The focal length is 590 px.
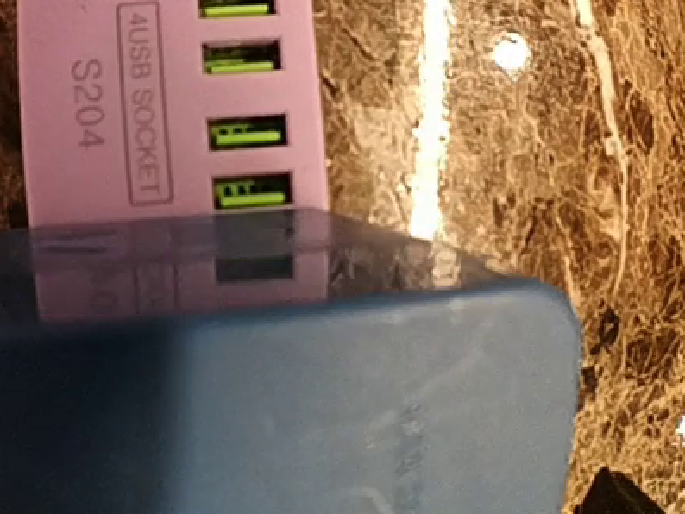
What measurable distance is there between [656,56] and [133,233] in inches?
5.76

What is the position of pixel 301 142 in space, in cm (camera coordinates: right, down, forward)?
(-0.6, -1.8, 9.3)

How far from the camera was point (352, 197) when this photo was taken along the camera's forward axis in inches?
5.01

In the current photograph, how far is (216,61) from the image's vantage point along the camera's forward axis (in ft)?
0.293

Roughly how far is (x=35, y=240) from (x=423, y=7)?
0.097m

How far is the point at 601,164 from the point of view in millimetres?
143

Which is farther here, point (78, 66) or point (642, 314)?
point (642, 314)

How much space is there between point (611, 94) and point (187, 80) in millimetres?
111

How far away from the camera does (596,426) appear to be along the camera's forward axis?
153 mm

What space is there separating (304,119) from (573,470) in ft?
0.407

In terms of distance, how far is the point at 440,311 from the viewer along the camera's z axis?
43 millimetres

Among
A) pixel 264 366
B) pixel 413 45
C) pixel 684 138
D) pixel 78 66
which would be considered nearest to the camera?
pixel 264 366

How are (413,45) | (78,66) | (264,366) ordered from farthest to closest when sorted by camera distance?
(413,45) → (78,66) → (264,366)

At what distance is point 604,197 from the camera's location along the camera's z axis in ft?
0.473

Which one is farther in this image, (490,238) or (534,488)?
(490,238)

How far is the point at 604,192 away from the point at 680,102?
0.132 feet

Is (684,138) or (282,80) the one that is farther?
(684,138)

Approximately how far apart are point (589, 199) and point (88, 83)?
0.119 meters

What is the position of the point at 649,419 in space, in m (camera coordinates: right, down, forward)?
(0.093, 0.049, 0.158)

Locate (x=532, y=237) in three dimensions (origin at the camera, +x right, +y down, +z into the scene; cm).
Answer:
(4.6, -0.5, 14.0)

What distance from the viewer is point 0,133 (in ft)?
0.351

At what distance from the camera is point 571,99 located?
0.139m

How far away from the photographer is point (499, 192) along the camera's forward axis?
0.446 feet
